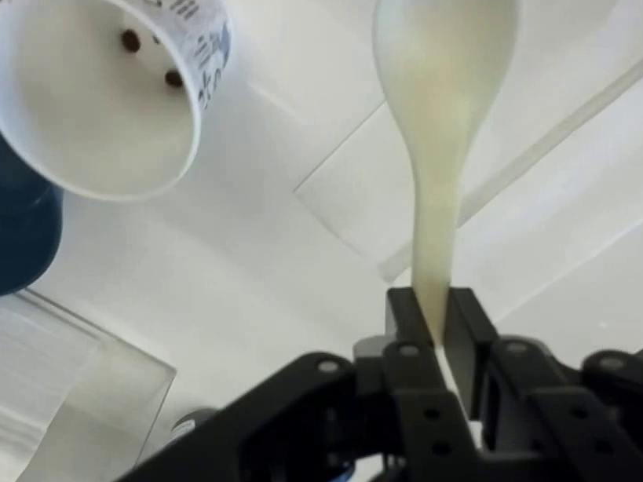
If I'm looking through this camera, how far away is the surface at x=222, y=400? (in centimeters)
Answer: About 51.2cm.
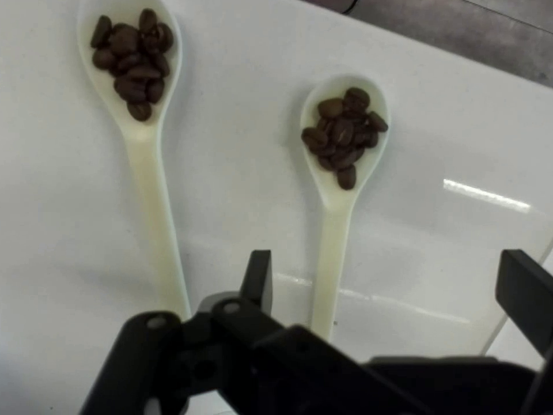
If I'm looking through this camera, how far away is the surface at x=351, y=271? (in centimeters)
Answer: About 20.0cm.
